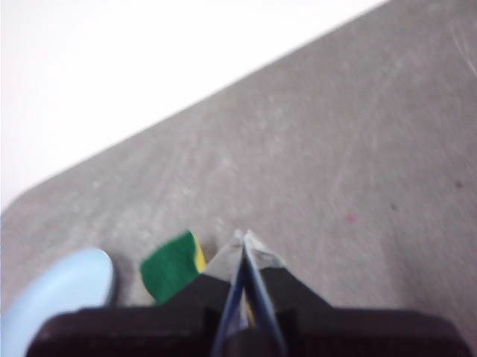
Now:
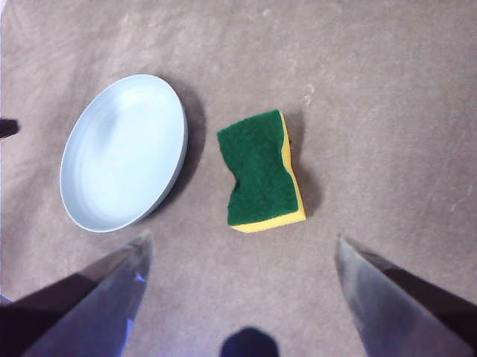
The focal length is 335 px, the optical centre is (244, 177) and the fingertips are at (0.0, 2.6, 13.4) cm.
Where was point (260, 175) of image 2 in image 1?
[175, 280]
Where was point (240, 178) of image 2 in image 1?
[158, 293]
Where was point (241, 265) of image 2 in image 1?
out of view
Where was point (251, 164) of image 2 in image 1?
[168, 276]
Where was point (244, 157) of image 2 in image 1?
[162, 273]
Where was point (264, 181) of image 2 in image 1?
[178, 281]
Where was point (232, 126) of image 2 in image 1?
[152, 255]
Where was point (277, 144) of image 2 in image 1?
[189, 252]
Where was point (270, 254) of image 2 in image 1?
out of view
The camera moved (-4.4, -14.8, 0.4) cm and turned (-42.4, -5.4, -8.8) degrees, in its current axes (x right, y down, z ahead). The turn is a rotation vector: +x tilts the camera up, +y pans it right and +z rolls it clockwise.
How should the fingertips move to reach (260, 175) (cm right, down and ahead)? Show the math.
Match in image 1: (175, 280)
Lens distortion: small
Without the rotation = (175, 280) rotated by (42.4, 5.4, 8.8) degrees = (210, 9)
Parallax in y = 9 - 175 = -166 px
Pixels from centre = 9 - 177 = -168 px
Depth = (focal length · move down - pixels from centre · move ahead) / parallax = (335 · (-14.8) - (-168) · 0.4) / (-166) = (-4958 - (-67.2)) / (-166) = -4890.8 / (-166) = 29.5 cm
Right of the camera = (x - centre x) · depth / focal length = (260 - 244) · 29.5 / 335 = 1.4 cm
Down from the camera = (y - centre y) · depth / focal length = (175 - 177) · 29.5 / 335 = -0.2 cm
From the fingertips = (right, down, depth) - fingertips = (1.4, -0.2, 29.5) - (0.0, 2.6, 13.4) = (1.4, -2.8, 16.1) cm
Would closing now pinch that exact spot? no
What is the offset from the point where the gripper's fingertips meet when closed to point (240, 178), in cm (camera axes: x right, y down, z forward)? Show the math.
Match in image 1: (158, 293)
Lens distortion: small
Without the rotation = (158, 293) rotated by (42.4, 5.4, 8.8) degrees = (193, 21)
Parallax in y = 21 - 178 = -157 px
Pixels from centre = 21 - 177 = -156 px
Depth = (focal length · move down - pixels from centre · move ahead) / parallax = (335 · (-14.8) - (-156) · 0.4) / (-157) = (-4958 - (-62.4)) / (-157) = -4895.6 / (-157) = 31.2 cm
Right of the camera = (x - centre x) · depth / focal length = (240 - 244) · 31.2 / 335 = -0.4 cm
Down from the camera = (y - centre y) · depth / focal length = (178 - 177) · 31.2 / 335 = 0.1 cm
From the fingertips = (right, down, depth) - fingertips = (-0.4, 0.1, 31.2) - (0.0, 2.6, 13.4) = (-0.4, -2.5, 17.8) cm
Would closing now pinch that exact spot? no
